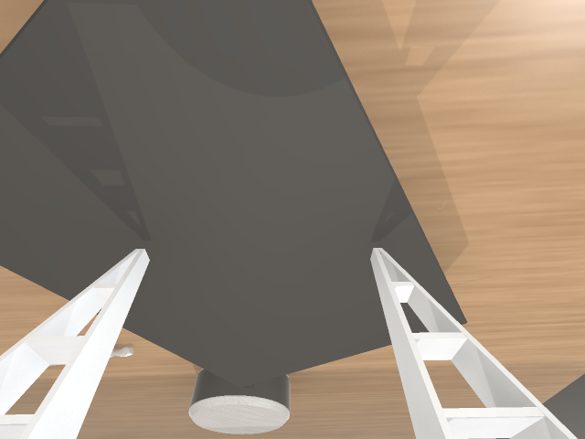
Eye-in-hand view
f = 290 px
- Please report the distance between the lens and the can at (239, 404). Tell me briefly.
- Its depth is about 22.2 cm.
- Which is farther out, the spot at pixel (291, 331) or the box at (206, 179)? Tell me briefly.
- The spot at pixel (291, 331), I'd say.
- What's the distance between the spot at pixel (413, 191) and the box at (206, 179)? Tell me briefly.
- Straight line: 9.6 cm.
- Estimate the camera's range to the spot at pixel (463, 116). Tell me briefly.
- I'd estimate 11.6 cm.
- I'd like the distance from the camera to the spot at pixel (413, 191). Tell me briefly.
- I'd estimate 13.9 cm.
